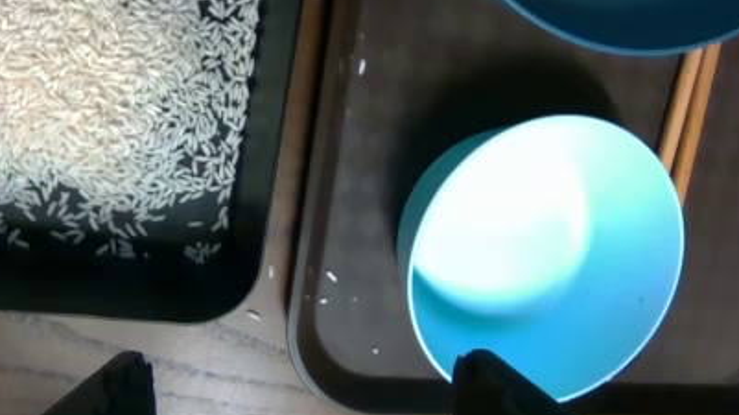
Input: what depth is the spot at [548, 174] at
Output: 27.9 centimeters
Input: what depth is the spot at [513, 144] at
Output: 26.8 centimeters
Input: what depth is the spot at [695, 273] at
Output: 32.8 centimeters
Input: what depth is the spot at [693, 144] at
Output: 30.4 centimeters
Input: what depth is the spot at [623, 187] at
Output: 26.6 centimeters
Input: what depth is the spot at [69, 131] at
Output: 21.8 centimeters
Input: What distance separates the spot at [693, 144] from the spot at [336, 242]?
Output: 18.0 centimeters
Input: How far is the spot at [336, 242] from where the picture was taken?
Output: 26.4 centimeters
